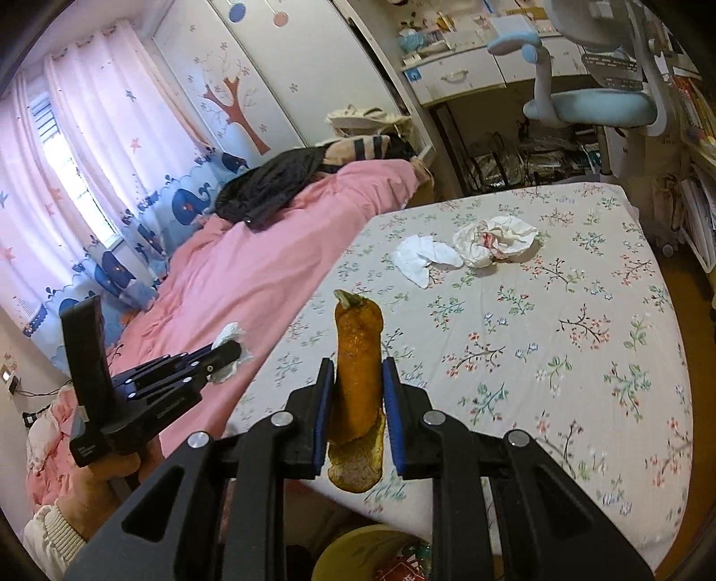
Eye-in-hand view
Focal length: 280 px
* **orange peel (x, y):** 358,353
